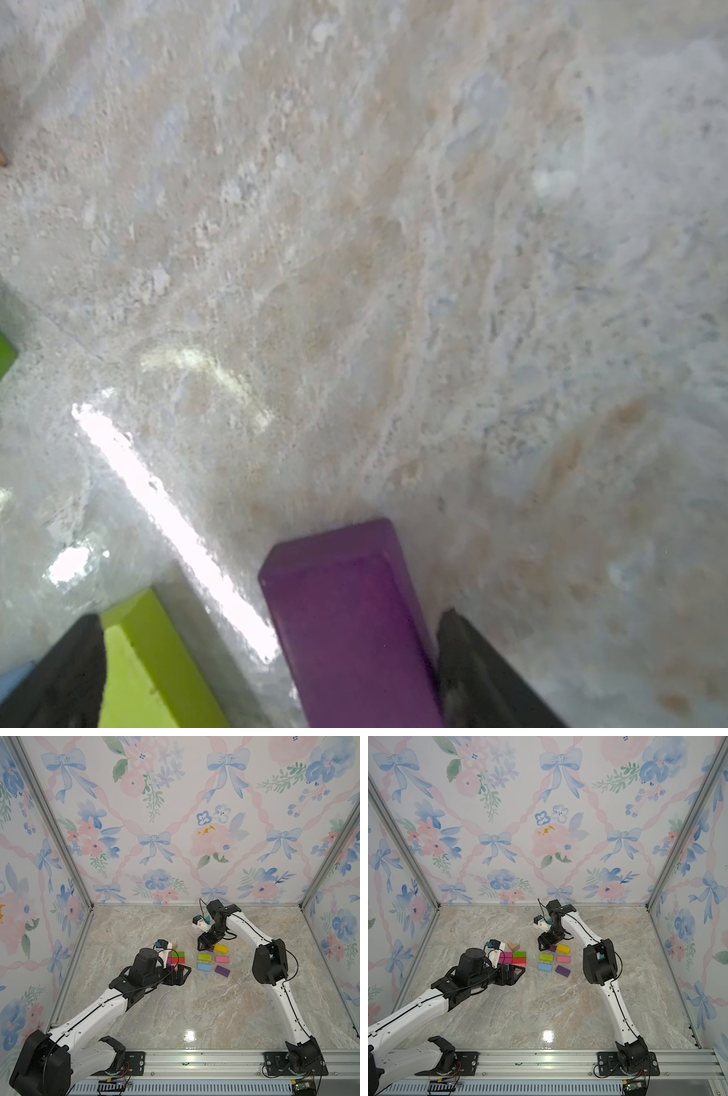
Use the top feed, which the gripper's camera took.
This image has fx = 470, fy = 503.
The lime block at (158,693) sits 10.4 cm from the camera.
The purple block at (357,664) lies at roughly 9.6 cm from the camera.
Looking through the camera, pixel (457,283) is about 10.1 cm away.
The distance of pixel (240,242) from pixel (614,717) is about 12.3 cm.
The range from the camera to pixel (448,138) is 9.8 cm.
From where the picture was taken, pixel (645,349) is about 10.0 cm away.
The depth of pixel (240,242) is 10.4 cm.
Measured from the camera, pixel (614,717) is 10.9 cm away.
